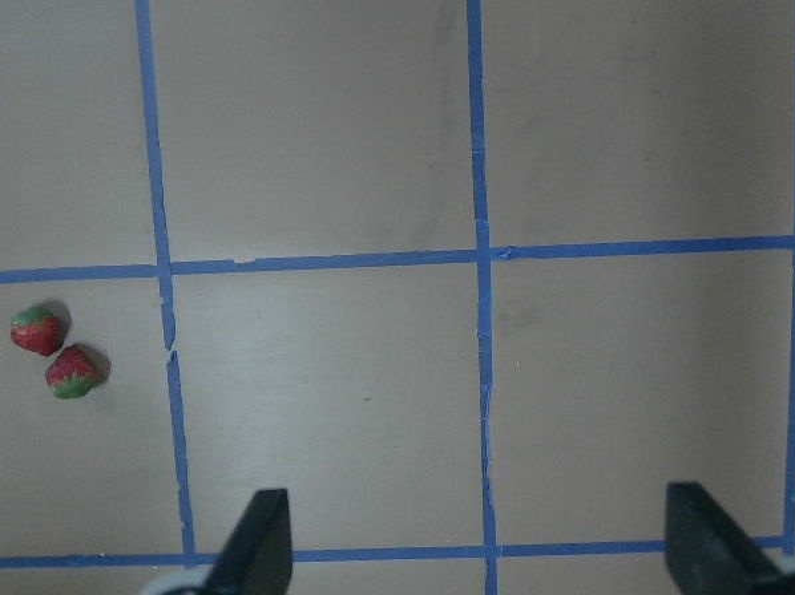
<question>Along the direction of approach, how far does the strawberry @ (x=33, y=332) lie ahead of the tips?</question>
<answer>0.290 m</answer>
<question>I'm aiming for the strawberry @ (x=33, y=332): left or right from here?</question>
<answer>Left</answer>
